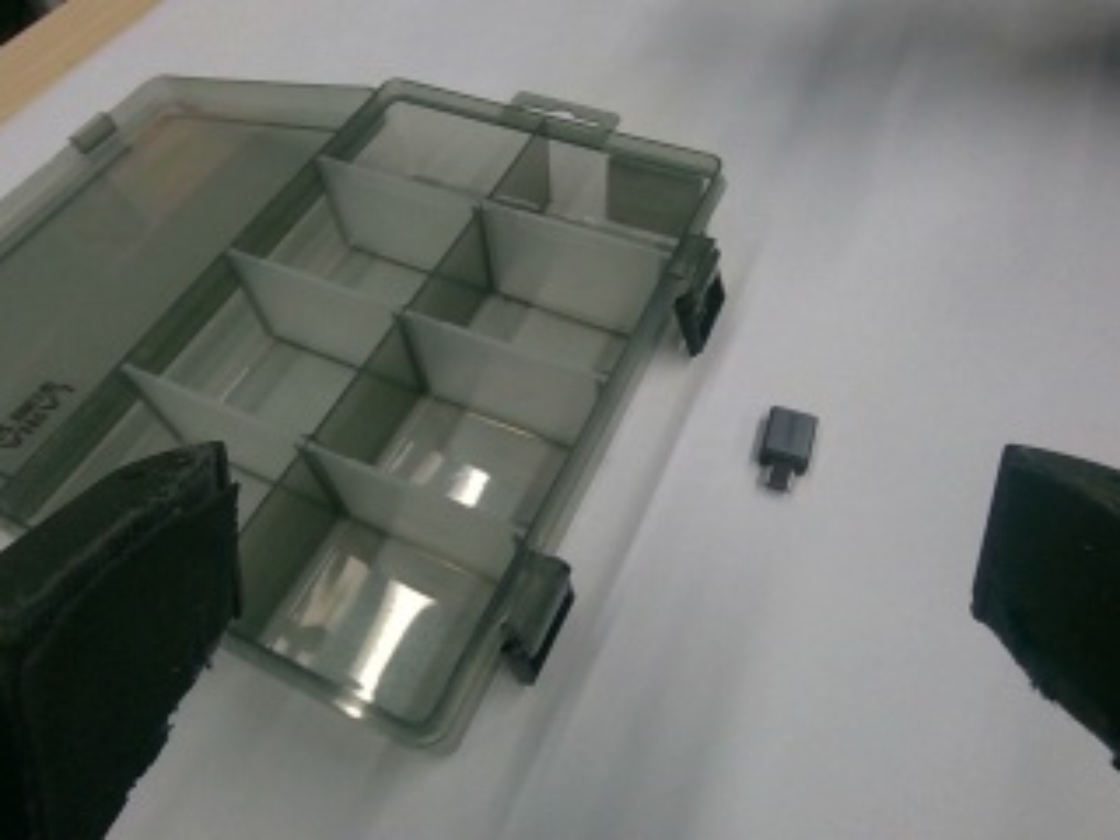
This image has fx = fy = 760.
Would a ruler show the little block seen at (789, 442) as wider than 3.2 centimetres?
Nope.

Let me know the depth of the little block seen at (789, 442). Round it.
The little block seen at (789, 442) sits about 23 centimetres away.

